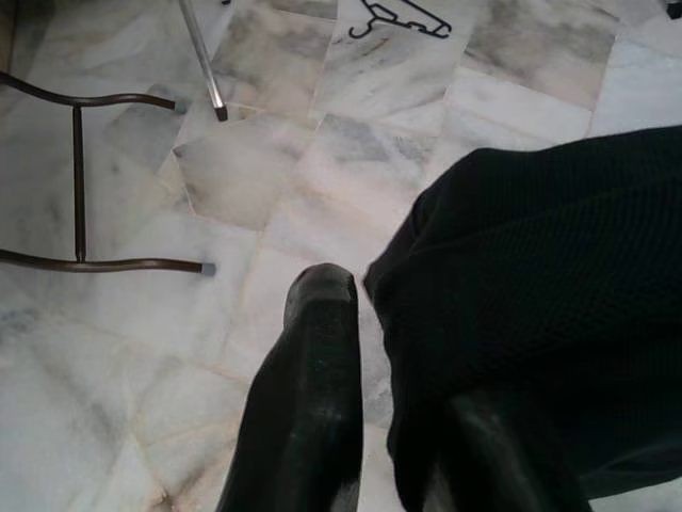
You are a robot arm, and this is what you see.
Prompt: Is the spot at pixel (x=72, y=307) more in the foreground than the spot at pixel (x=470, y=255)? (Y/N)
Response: N

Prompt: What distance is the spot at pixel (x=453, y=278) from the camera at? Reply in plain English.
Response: The depth of the spot at pixel (x=453, y=278) is 7.0 cm.

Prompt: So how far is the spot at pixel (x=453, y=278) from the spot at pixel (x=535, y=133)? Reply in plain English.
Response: A string stretched from the spot at pixel (x=453, y=278) to the spot at pixel (x=535, y=133) would measure 89.7 cm.

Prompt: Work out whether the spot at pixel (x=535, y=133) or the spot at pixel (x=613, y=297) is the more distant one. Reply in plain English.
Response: Depth comparison of the spot at pixel (x=535, y=133) and the spot at pixel (x=613, y=297): the farther is the spot at pixel (x=535, y=133).

